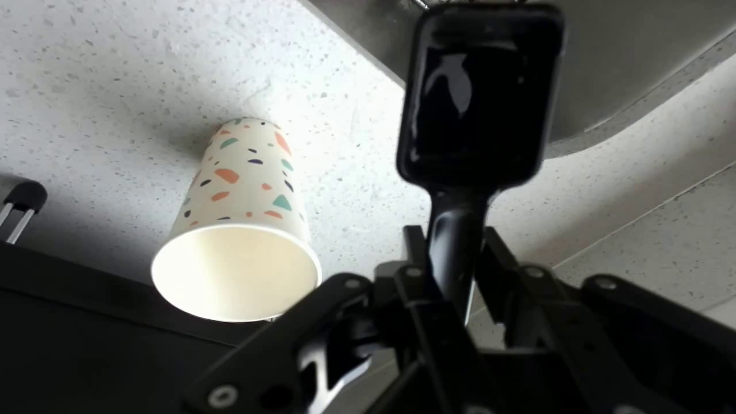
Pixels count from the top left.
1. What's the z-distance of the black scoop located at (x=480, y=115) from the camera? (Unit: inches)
5.1
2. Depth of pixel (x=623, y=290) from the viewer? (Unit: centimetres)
11.7
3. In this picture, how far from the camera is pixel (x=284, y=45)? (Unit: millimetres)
254
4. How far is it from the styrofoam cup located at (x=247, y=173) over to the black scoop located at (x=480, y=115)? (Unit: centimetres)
14.6
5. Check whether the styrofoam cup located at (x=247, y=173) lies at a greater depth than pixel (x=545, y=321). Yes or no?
Yes.
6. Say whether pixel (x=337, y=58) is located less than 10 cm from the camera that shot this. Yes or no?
No.
